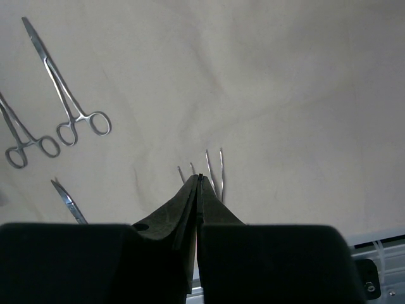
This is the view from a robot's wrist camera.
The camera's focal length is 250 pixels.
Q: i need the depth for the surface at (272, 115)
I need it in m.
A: The z-distance from the camera to the surface at (272, 115) is 0.27 m.
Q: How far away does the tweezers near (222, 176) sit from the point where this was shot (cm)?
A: The distance between the lens and the tweezers near (222, 176) is 30 cm.
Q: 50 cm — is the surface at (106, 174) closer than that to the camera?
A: yes
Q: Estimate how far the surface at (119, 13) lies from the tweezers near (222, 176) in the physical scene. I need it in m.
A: The distance of the tweezers near (222, 176) from the surface at (119, 13) is about 0.21 m.
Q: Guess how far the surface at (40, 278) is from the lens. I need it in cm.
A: The depth of the surface at (40, 278) is 3 cm.
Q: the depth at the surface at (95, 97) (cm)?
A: From the viewpoint of this photo, the surface at (95, 97) is 28 cm away.
